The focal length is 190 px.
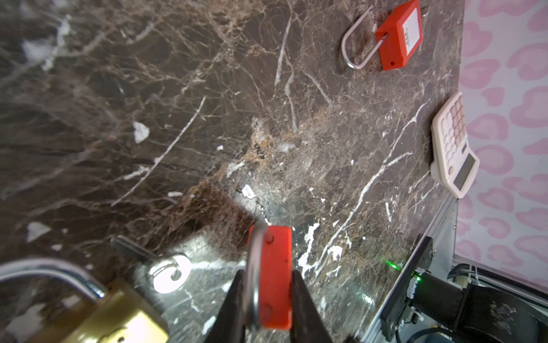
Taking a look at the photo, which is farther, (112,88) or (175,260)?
(175,260)

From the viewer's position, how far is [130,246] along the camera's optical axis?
9.4 cm

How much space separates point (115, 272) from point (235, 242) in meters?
0.063

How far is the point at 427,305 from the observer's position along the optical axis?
314 mm

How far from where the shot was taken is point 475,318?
26.6 centimetres

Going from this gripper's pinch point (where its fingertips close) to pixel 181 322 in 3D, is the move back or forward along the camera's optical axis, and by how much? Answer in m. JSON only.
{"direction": "forward", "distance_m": 0.022}

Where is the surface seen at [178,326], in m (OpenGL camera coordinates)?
(-0.053, -0.087, -0.116)

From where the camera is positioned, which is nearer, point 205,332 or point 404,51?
point 205,332

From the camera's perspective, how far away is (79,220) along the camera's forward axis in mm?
82

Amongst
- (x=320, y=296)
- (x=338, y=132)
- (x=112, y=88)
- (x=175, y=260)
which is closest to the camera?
(x=112, y=88)

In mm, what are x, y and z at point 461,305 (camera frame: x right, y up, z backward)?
(297, -190, -291)

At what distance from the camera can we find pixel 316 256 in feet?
0.610

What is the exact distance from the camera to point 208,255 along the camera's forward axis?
0.119 metres

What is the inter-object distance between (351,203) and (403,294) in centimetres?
25.2

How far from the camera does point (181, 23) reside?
0.305ft

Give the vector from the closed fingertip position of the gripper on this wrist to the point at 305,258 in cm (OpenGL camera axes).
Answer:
(3.7, -2.5, -8.3)

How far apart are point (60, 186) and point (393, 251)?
38.2 centimetres

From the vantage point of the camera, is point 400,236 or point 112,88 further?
point 400,236

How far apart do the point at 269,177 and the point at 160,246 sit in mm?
76

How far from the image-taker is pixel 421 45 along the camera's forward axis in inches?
9.75

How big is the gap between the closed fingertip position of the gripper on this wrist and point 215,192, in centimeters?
5.4

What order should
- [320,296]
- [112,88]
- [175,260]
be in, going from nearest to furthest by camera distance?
[112,88] < [175,260] < [320,296]

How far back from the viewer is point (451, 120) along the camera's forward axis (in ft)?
1.037

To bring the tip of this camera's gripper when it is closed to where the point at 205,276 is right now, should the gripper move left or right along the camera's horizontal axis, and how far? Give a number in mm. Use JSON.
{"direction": "left", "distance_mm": 37}

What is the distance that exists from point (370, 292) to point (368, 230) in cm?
10.2

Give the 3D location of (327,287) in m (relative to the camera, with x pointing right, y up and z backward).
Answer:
(0.066, -0.117, -0.207)

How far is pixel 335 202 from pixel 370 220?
8.5 cm
